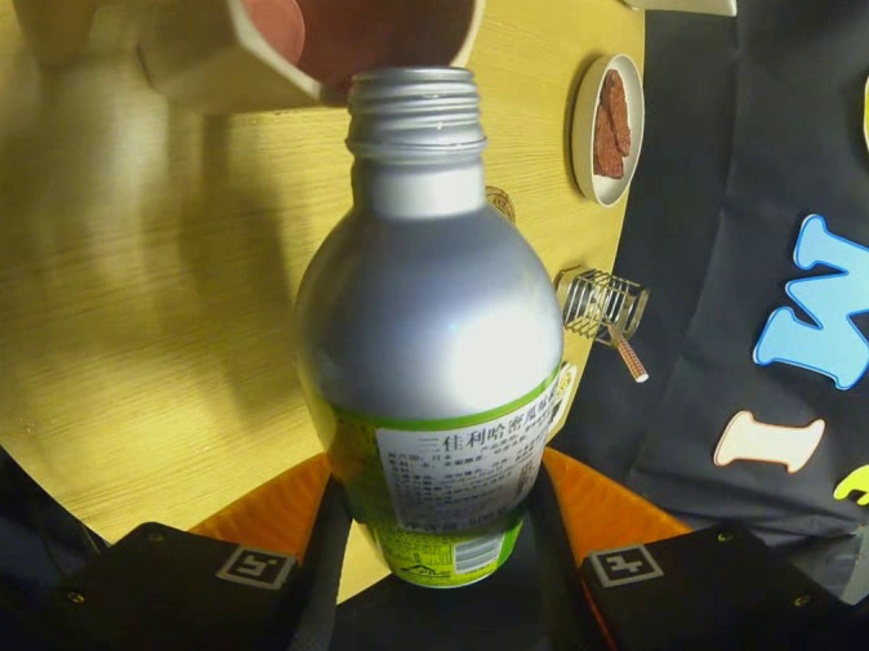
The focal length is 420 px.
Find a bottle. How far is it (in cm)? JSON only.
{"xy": [427, 297], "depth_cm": 7.4}
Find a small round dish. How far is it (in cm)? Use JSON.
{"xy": [593, 183], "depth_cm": 43.6}
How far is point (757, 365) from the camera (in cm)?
65.0
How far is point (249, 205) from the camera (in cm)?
18.9
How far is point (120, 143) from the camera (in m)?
0.131
